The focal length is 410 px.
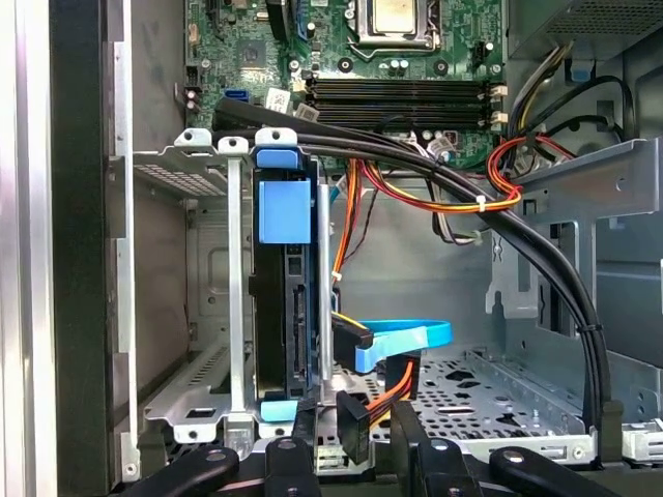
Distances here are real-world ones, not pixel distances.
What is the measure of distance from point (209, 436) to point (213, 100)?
23.9cm

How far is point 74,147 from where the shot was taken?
0.150 metres

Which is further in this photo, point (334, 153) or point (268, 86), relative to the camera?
point (268, 86)

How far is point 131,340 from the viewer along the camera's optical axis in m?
0.158

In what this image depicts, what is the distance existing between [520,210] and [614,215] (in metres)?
0.095

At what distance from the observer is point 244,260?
178 mm

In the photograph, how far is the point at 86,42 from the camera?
0.150 m

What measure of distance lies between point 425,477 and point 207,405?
0.124 meters

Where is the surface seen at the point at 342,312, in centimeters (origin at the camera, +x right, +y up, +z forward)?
(0.8, -4.7, 32.8)

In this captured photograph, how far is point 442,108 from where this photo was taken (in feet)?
1.024

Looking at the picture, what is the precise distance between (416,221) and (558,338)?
13.4 cm

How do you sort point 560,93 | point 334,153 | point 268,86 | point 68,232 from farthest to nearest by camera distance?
1. point 560,93
2. point 268,86
3. point 334,153
4. point 68,232

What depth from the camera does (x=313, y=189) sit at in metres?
0.182

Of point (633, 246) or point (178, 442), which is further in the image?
point (633, 246)

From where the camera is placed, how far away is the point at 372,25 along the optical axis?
1.016ft

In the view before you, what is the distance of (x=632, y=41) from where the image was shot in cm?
30.8

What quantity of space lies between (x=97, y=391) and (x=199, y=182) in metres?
0.135

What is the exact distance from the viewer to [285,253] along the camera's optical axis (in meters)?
0.176

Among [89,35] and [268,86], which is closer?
[89,35]

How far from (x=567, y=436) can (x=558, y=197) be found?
0.486ft

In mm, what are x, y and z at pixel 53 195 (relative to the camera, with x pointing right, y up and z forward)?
(-103, 22, 149)

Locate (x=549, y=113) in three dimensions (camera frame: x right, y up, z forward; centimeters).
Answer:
(16.4, 10.6, 30.6)

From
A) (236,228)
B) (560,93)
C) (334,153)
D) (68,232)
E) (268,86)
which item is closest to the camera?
(68,232)
